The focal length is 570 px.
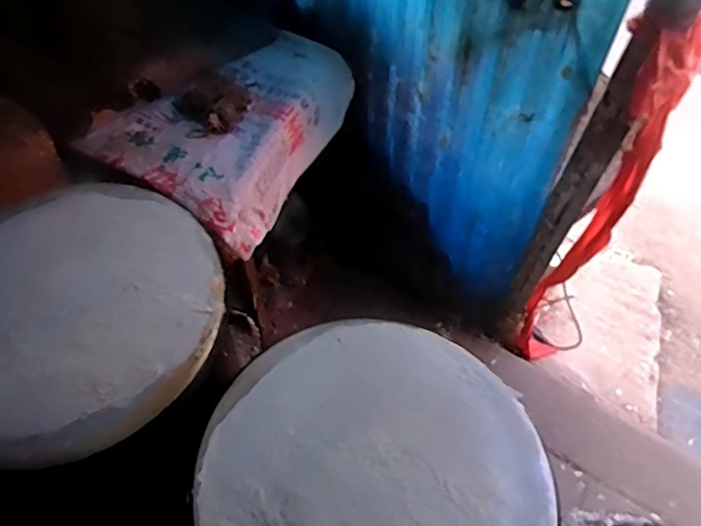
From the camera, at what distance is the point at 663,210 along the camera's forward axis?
2279 mm

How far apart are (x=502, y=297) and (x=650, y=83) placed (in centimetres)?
69.2

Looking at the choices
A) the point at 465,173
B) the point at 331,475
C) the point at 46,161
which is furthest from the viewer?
the point at 465,173

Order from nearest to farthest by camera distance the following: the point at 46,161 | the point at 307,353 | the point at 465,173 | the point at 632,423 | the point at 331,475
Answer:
the point at 331,475, the point at 307,353, the point at 46,161, the point at 465,173, the point at 632,423

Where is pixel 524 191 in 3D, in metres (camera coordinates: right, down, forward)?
(0.336, -0.139, 1.113)

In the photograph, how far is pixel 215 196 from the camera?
0.94 meters

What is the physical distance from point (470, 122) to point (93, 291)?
0.72 meters

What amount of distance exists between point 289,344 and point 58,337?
0.27m

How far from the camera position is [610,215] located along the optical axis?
3.482 ft

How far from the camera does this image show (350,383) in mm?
660

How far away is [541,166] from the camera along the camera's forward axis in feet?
3.45

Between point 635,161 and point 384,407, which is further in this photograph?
point 635,161

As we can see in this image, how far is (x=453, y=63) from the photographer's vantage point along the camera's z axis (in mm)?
984

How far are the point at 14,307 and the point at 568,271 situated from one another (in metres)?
1.04

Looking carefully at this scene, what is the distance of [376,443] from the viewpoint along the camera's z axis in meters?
0.62

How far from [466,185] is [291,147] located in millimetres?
387

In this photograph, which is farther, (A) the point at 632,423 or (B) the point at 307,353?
(A) the point at 632,423

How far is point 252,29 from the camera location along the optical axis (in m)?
1.16

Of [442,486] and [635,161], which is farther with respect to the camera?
[635,161]

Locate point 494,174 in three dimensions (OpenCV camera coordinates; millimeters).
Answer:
(282, -174, 1125)

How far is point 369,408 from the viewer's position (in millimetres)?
641

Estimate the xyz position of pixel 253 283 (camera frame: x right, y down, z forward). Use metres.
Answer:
(-0.218, 0.047, 1.265)

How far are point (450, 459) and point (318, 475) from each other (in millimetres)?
143
